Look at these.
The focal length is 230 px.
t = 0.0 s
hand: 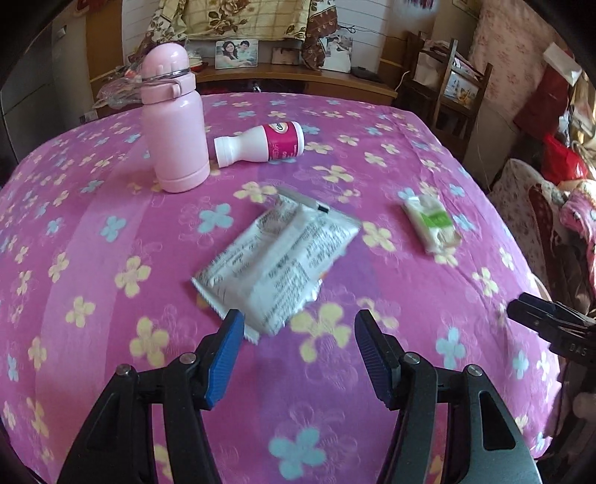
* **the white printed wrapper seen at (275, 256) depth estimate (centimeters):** 16
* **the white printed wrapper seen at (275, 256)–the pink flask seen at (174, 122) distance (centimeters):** 16
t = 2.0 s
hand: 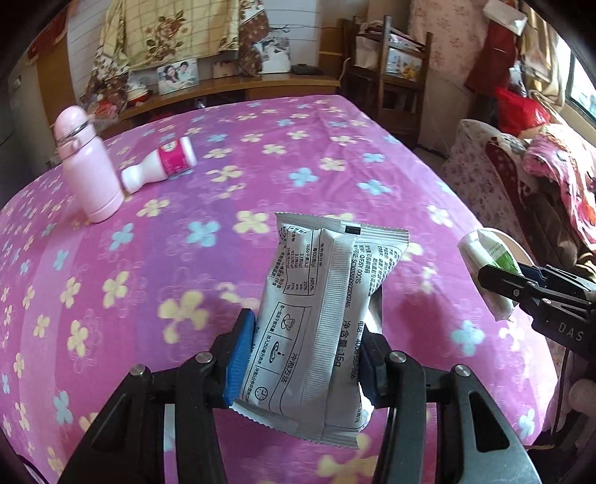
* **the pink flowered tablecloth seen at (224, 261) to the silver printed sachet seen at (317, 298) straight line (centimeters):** 12
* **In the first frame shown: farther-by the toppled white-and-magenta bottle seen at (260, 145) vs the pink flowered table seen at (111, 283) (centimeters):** 9
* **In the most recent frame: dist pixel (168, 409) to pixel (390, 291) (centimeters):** 20
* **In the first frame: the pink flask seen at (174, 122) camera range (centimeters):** 16
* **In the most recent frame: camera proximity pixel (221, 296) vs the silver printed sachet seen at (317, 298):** silver printed sachet seen at (317, 298)
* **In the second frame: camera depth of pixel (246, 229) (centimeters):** 22
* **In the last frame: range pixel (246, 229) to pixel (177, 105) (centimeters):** 131
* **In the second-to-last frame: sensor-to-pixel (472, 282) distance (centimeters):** 20
